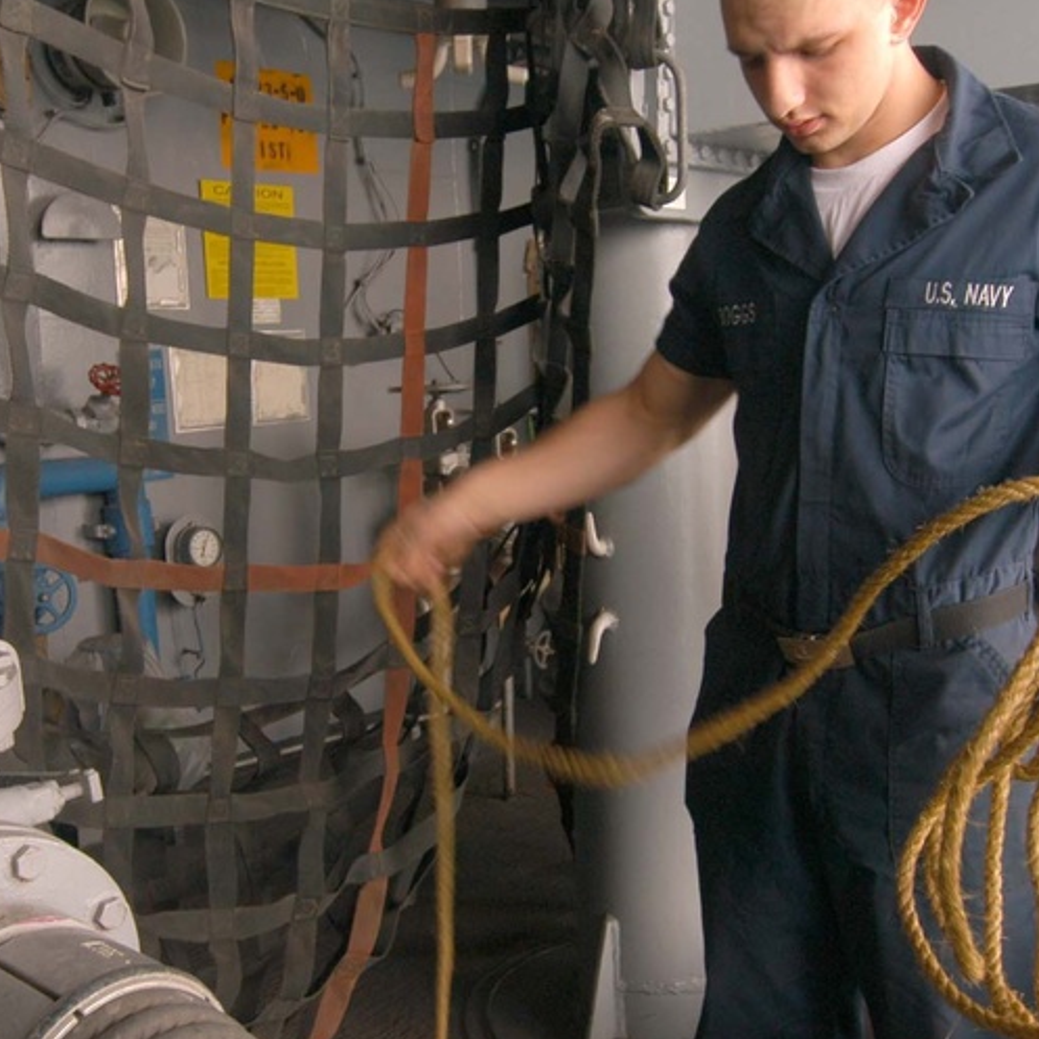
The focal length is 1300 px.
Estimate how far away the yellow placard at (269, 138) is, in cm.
344.6
